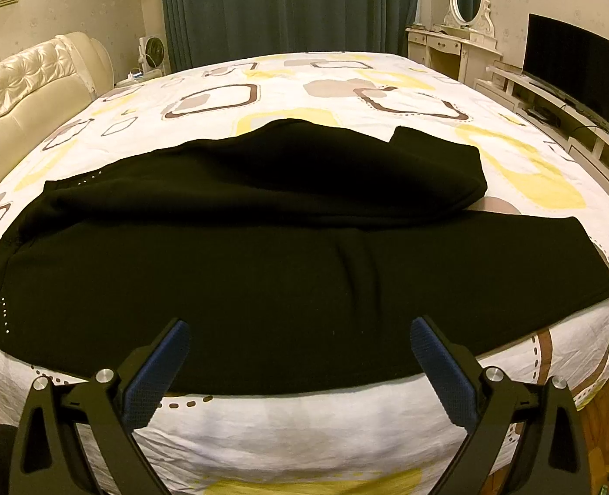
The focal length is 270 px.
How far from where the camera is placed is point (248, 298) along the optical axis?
0.622ft

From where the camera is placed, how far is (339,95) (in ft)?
1.78

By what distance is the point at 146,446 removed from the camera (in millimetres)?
124

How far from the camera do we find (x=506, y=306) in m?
0.17

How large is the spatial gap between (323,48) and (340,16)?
440 millimetres

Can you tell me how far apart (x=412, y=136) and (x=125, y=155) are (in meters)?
0.51

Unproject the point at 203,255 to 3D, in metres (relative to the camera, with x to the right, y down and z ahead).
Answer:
(-0.086, 0.007, 0.219)

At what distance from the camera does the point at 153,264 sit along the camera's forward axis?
212 mm

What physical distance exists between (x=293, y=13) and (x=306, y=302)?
3.02 meters

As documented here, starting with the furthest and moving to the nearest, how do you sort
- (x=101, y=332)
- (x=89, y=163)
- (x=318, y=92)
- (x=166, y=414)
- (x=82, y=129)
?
(x=82, y=129) → (x=318, y=92) → (x=89, y=163) → (x=101, y=332) → (x=166, y=414)

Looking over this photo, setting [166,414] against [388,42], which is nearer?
[166,414]

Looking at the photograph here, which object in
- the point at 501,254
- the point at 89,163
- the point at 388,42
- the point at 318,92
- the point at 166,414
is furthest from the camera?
the point at 388,42

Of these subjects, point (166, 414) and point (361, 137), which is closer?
point (166, 414)

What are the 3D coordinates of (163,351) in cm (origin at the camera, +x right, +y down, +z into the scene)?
(-5.0, 3.8, 8.2)

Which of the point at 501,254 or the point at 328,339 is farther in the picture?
the point at 501,254

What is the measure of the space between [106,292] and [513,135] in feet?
2.45

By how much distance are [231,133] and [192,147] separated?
10.2 cm

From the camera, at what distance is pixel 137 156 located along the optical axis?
0.36 metres

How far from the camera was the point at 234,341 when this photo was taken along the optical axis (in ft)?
0.55

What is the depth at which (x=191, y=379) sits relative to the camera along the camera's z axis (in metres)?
0.15

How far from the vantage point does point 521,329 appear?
0.15 metres

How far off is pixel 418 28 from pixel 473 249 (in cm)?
307.9

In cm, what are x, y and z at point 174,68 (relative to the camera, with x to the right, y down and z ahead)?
(-144.9, -199.3, 224.0)
